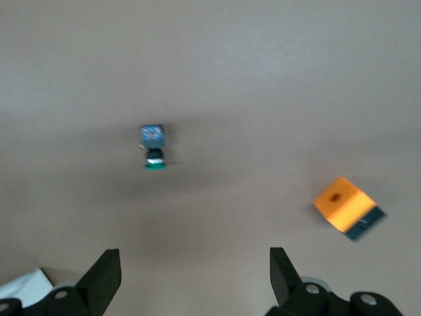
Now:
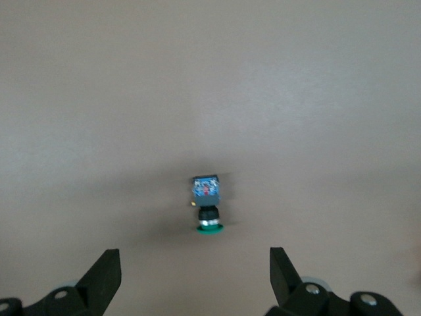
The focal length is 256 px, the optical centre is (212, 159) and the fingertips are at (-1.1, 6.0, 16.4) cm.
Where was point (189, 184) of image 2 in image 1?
[140, 131]
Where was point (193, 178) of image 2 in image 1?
[141, 126]
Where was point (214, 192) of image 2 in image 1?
[158, 138]
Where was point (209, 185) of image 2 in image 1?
[154, 132]
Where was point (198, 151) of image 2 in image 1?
[148, 104]
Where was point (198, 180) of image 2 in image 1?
[146, 128]
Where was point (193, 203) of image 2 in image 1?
[142, 145]
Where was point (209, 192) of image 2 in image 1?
[155, 138]
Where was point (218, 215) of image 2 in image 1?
[162, 156]
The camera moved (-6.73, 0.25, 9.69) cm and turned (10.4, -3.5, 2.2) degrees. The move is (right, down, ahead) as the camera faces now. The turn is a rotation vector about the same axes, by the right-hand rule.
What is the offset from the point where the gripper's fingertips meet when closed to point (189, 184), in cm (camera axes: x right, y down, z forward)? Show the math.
In image 1: (140, 131)
Lens distortion: small
Corrected for the turn = (140, 131) rotated by (-10.4, 3.5, -2.2) degrees = (157, 180)
Parallax in x = 157 − 189 = -32 px
Pixels from centre = 157 − 212 = -55 px
Depth = (focal length × move right − pixels from centre × move ahead) / parallax = (256 × (-6.73) − (-55) × 9.69) / (-32) = (-1722.88 − (-532.95)) / (-32) = -1189.93 / (-32) = 37.2 cm
Right of the camera = (x − centre x) × depth / focal length = (189 − 212) × 37.2 / 256 = -3.3 cm
Down from the camera = (y − centre y) × depth / focal length = (184 − 159) × 37.2 / 256 = 3.6 cm
Offset = (right, down, depth) − fingertips = (-3.3, 3.6, 37.2) − (-1.1, 6.0, 16.4) = (-2.2, -2.4, 20.8) cm
Between the fingers? no
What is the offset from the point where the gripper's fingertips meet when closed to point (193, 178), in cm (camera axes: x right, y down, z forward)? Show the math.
In image 1: (141, 126)
Lens distortion: small
Corrected for the turn = (141, 126) rotated by (-10.4, 3.5, -2.2) degrees = (158, 175)
Parallax in x = 158 − 193 = -35 px
Pixels from centre = 158 − 212 = -54 px
Depth = (focal length × move right − pixels from centre × move ahead) / parallax = (256 × (-6.73) − (-54) × 9.69) / (-35) = (-1722.88 − (-523.26)) / (-35) = -1199.62 / (-35) = 34.3 cm
Right of the camera = (x − centre x) × depth / focal length = (193 − 212) × 34.3 / 256 = -2.5 cm
Down from the camera = (y − centre y) × depth / focal length = (178 − 159) × 34.3 / 256 = 2.5 cm
Offset = (right, down, depth) − fingertips = (-2.5, 2.5, 34.3) − (-1.1, 6.0, 16.4) = (-1.4, -3.5, 17.9) cm
Between the fingers? no
